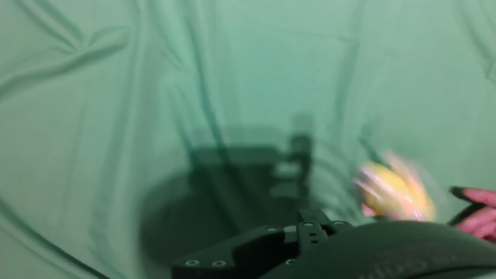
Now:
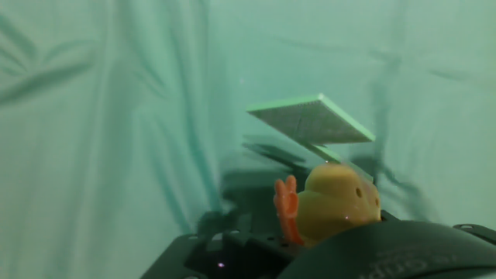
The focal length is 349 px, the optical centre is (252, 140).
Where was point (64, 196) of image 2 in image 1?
[107, 148]
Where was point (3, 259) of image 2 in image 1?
[59, 197]
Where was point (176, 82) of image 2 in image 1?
[192, 60]
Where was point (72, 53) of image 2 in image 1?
[111, 37]
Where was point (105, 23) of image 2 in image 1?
[137, 14]
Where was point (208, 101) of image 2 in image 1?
[216, 75]
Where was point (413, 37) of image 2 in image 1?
[369, 26]
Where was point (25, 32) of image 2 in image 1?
[73, 19]
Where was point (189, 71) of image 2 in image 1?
[202, 52]
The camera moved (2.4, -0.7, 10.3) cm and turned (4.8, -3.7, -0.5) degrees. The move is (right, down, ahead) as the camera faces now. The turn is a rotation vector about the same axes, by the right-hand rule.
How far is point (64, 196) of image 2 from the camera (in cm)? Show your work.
Match in image 1: (107, 148)
Lens distortion: small
With the camera's turn undone = (107, 148) rotated by (-4.8, 3.7, 0.5) degrees = (132, 176)
Parallax in x = 132 - 64 = 68 px
Pixels from centre = 132 - 252 = -120 px
Depth = (focal length × move right - pixels from centre × move ahead) / parallax = (349 × 2.4 - (-120) × 10.3) / 68 = (837.6 - (-1236)) / 68 = 2073.6 / 68 = 30.5 cm
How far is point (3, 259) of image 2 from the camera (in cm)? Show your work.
Match in image 1: (59, 197)
Lens distortion: small
With the camera's turn undone = (59, 197) rotated by (-4.8, 3.7, 0.5) degrees = (84, 224)
Parallax in x = 84 - 3 = 81 px
Pixels from centre = 84 - 252 = -168 px
Depth = (focal length × move right - pixels from centre × move ahead) / parallax = (349 × 2.4 - (-168) × 10.3) / 81 = (837.6 - (-1730.4)) / 81 = 2568 / 81 = 31.7 cm
